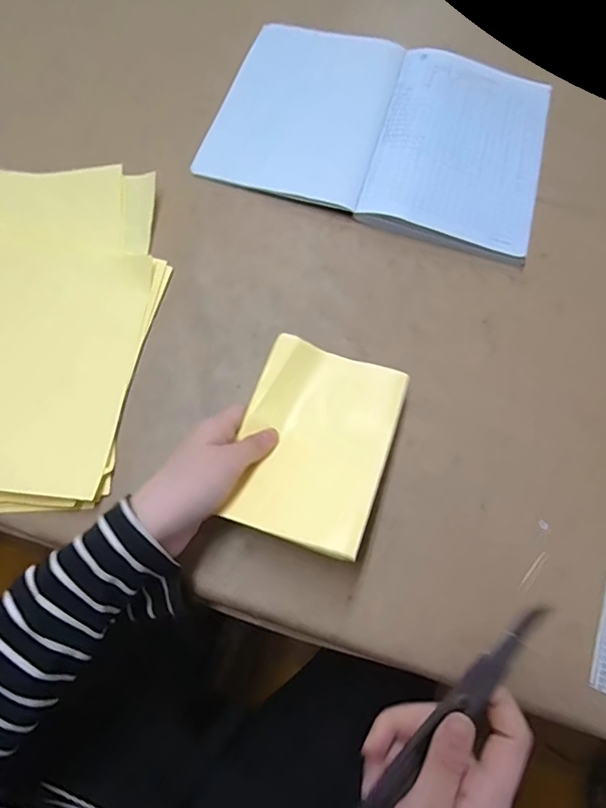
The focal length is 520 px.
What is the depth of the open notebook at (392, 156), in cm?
54.6
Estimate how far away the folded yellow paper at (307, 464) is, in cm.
38.6
